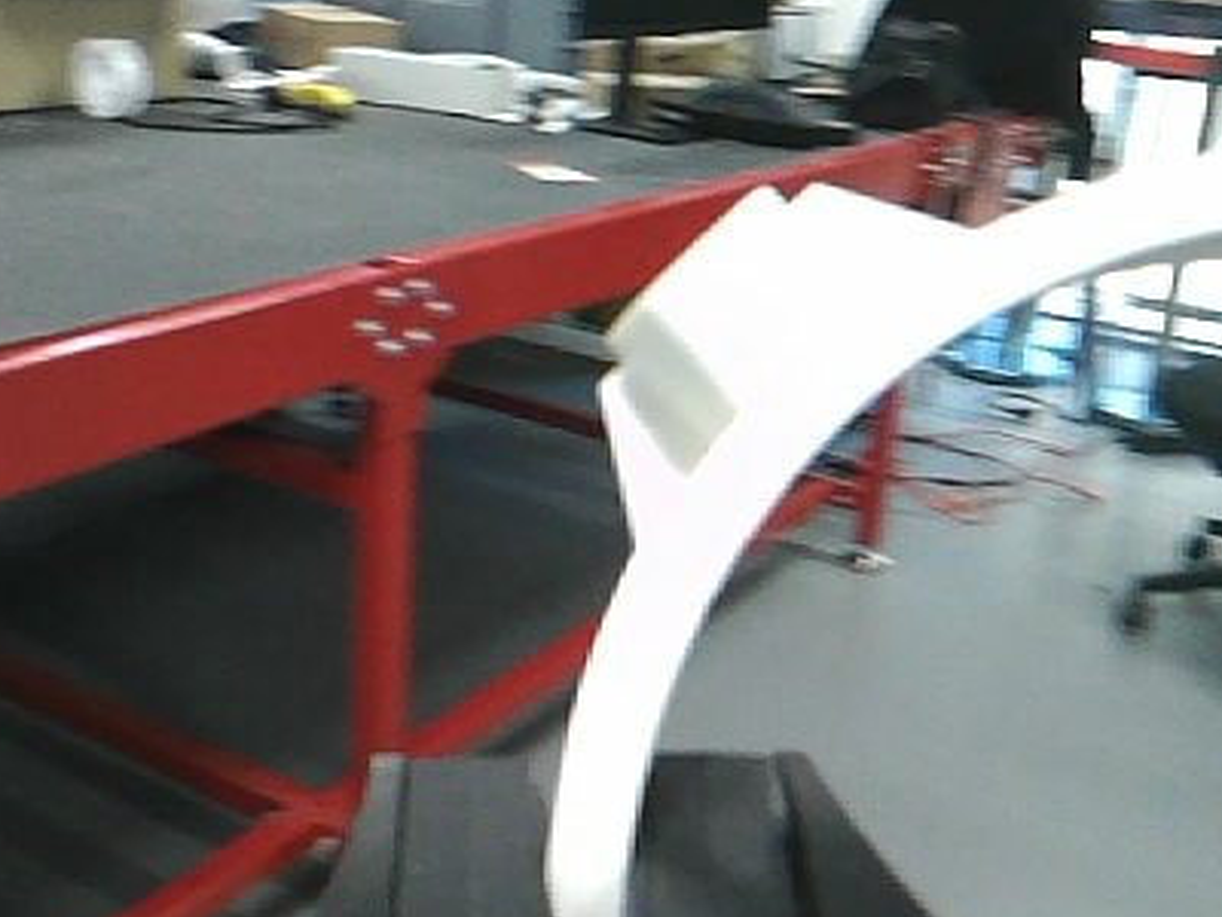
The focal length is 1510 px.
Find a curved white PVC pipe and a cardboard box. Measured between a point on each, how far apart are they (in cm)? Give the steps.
Curved white PVC pipe: pixel (691, 383), depth ≈ 13.6 cm
Cardboard box: pixel (297, 32), depth ≈ 259.5 cm
Gap across the image ≈ 88.7 cm
Depth gap = 259.5 − 13.6 = 245.9 cm
Distance = √(gap across the image² + depth gap²) = √(88.7² + 245.9²) = 261.4 cm
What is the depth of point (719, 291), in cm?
14.9
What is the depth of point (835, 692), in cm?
221.1
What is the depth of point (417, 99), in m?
2.324
